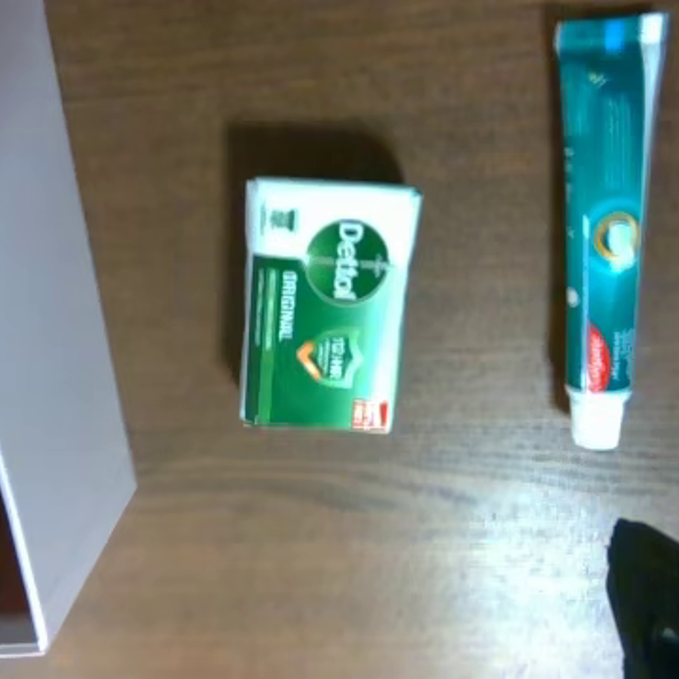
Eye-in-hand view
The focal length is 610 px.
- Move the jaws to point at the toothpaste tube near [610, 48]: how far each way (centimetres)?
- right 10 centimetres, then up 7 centimetres
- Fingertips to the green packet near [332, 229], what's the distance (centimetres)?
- 13 centimetres
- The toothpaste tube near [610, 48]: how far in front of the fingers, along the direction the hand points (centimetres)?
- 15 centimetres
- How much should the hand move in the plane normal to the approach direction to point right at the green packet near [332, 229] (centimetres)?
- right 2 centimetres, then up 2 centimetres
